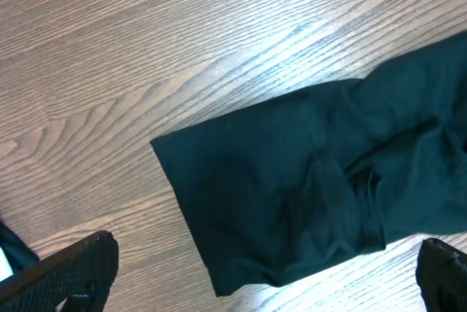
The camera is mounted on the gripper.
how far the dark fabric near [332, 170] from gripper fingers
Round it.

0.29 m

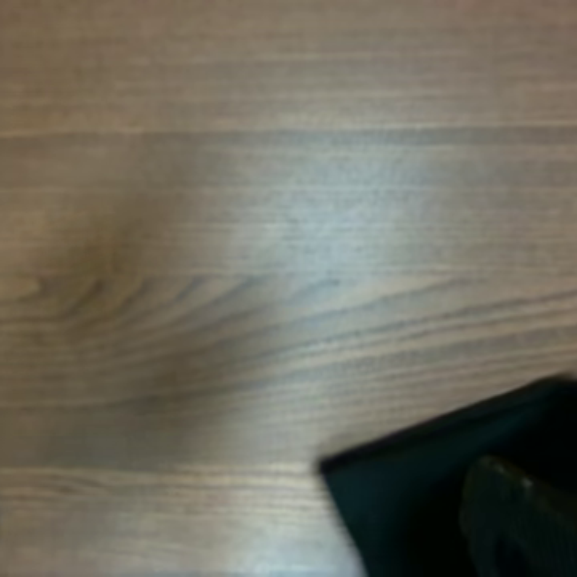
how far the dark fabric near [555, 425] from gripper fingers
Round it.

0.32 m

